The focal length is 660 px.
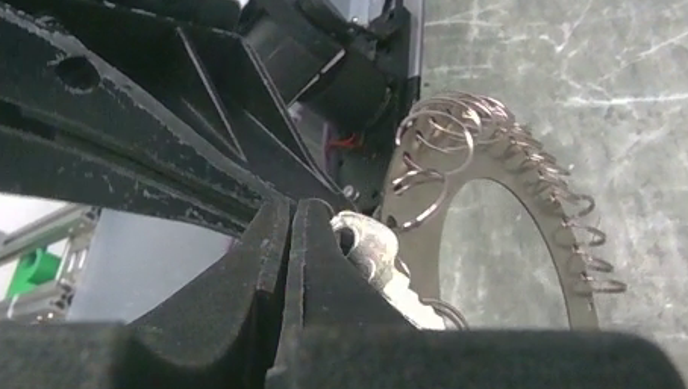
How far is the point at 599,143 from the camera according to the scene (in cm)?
39.5

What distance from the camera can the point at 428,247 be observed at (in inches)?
7.42

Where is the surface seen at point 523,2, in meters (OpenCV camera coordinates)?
(0.136, -0.146, 0.490)

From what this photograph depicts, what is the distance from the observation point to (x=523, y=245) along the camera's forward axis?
1.320 feet

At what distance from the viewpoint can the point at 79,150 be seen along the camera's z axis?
150mm

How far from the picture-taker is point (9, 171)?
0.488 feet

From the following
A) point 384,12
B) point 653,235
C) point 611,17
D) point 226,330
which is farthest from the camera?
point 384,12

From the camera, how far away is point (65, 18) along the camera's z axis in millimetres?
154

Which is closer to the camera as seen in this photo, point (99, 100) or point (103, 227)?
point (99, 100)

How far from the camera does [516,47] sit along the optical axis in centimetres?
47.5

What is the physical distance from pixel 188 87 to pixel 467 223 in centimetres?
29.5

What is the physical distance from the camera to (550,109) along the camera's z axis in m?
0.43

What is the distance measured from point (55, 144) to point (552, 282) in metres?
0.30

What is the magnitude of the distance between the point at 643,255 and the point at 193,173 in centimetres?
27.7

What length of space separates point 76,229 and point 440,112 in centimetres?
77.5

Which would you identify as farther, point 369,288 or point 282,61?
point 282,61

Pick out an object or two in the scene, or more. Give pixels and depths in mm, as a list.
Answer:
- small metal clasp (364, 245): 162 mm

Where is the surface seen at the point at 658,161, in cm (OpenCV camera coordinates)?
(17.2, -1.9, 36.6)
